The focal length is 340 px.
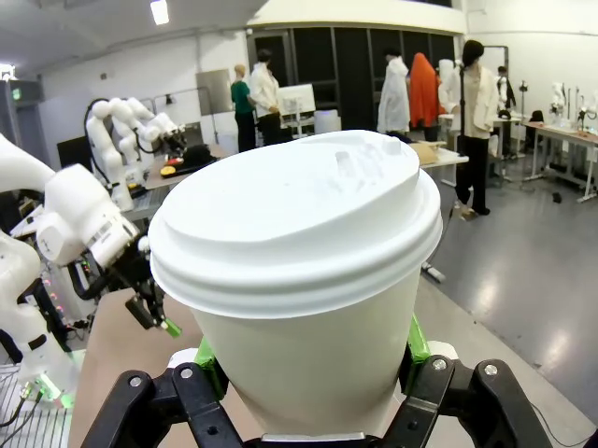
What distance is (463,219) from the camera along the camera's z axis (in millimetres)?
3090

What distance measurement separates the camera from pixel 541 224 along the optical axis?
9.223ft

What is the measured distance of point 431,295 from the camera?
2.131 m

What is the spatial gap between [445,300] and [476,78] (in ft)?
6.471

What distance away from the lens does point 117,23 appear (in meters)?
3.349

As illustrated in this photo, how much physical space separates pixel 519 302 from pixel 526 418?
7.727ft

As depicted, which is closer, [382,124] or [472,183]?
[472,183]

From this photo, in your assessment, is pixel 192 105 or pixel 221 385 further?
pixel 192 105

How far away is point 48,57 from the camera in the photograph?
3.434 m

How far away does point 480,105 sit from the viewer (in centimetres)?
260.0

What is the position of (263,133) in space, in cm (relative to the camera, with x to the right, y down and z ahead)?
(-45.5, -127.0, 426.7)

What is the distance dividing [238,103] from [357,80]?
2840 millimetres

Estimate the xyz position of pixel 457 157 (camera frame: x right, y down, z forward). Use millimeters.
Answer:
(964, -458, 1893)

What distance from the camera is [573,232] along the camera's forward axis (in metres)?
2.581

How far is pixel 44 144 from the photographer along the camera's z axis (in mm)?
4418

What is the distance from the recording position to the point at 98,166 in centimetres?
195.6

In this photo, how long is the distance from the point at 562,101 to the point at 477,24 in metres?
3.027

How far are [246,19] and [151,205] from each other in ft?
14.167

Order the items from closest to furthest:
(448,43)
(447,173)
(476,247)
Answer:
(476,247), (447,173), (448,43)

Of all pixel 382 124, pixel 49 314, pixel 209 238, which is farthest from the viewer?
pixel 382 124

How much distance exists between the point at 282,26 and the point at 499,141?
4.082 meters

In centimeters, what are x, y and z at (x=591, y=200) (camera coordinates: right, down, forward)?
(377.6, -41.4, 320.2)

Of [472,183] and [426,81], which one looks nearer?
[472,183]
